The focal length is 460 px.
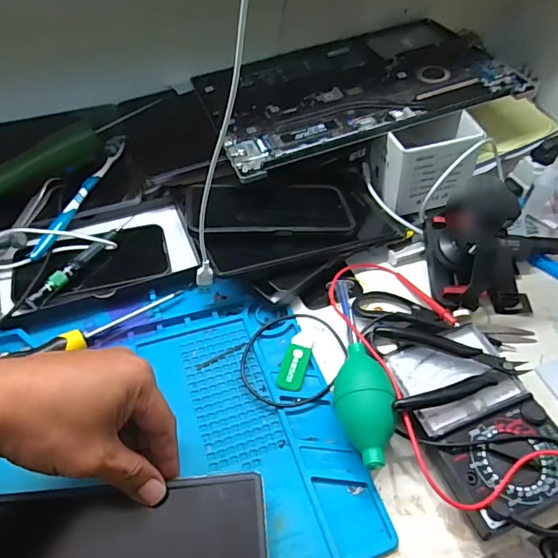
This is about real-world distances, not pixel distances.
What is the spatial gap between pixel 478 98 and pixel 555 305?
0.816ft

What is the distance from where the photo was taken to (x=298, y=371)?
1.368ft

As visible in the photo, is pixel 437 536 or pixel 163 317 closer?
pixel 437 536

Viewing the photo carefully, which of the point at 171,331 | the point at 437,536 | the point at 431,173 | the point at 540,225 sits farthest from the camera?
the point at 540,225

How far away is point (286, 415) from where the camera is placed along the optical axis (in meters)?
0.394

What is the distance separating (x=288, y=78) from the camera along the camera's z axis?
586 mm

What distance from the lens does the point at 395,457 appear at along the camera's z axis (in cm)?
38.1

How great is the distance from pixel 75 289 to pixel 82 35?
13.03 inches

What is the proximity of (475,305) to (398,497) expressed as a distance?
210 millimetres

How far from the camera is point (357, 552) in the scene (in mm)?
328

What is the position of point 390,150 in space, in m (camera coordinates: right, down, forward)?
(0.125, -0.145, 0.522)

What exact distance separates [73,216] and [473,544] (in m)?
0.465

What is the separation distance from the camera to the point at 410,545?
336 mm

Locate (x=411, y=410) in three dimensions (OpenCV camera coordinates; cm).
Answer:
(10.4, 10.3, 36.4)

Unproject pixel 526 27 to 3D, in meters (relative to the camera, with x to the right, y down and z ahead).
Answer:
(0.362, -0.368, 0.679)

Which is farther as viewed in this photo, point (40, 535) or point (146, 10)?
point (146, 10)

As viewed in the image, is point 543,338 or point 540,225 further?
point 540,225

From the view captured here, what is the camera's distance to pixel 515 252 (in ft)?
1.664

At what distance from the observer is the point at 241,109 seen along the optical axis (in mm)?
549

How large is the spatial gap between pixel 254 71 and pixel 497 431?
502 millimetres

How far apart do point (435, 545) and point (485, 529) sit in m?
0.040

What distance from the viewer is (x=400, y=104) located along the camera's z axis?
533 millimetres

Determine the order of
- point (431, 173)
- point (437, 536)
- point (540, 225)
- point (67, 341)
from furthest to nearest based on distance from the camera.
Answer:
point (540, 225)
point (431, 173)
point (67, 341)
point (437, 536)
